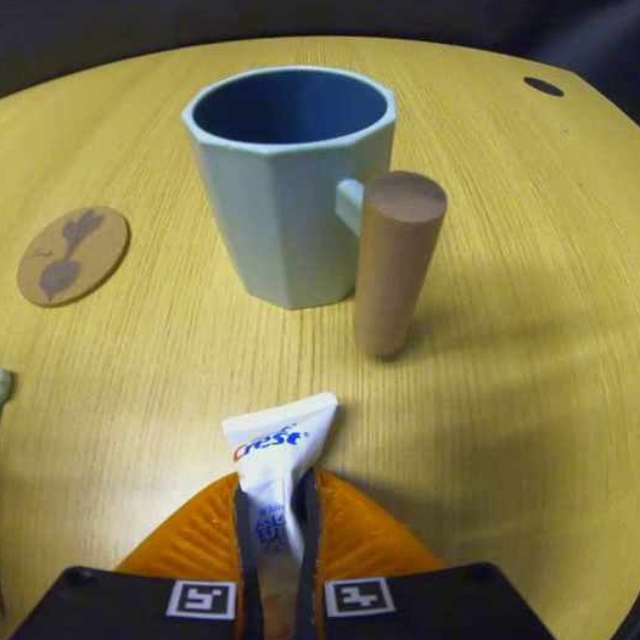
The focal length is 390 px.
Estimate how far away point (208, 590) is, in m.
0.062
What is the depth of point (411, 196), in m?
0.089
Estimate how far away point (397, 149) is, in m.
0.242
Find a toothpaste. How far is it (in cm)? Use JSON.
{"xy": [274, 437], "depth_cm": 13.8}
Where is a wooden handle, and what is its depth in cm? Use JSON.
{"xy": [404, 197], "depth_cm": 8.9}
